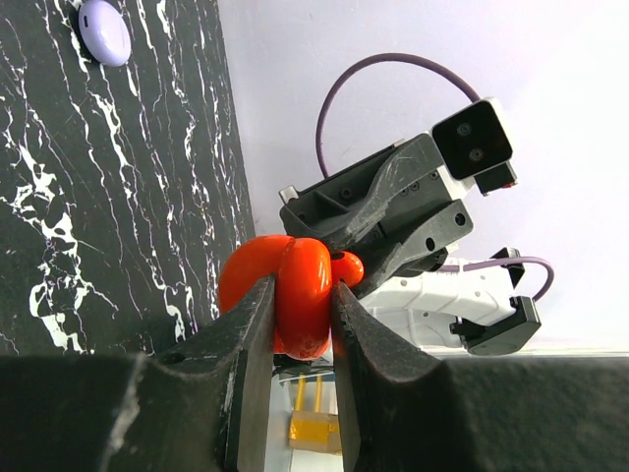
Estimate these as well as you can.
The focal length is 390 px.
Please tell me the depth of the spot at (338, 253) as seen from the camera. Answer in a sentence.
From where the picture was taken, the spot at (338, 253) is about 15.1 cm away.
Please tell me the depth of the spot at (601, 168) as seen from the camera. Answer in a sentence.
From where the picture was taken, the spot at (601, 168) is about 71.1 cm away.
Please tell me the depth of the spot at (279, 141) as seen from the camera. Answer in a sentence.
From where the picture was taken, the spot at (279, 141) is about 75.9 cm away.
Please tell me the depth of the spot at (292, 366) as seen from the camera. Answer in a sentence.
From where the picture was taken, the spot at (292, 366) is about 55.9 cm away.
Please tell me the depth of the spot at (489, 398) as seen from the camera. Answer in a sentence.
From where the picture was taken, the spot at (489, 398) is about 3.1 cm away.
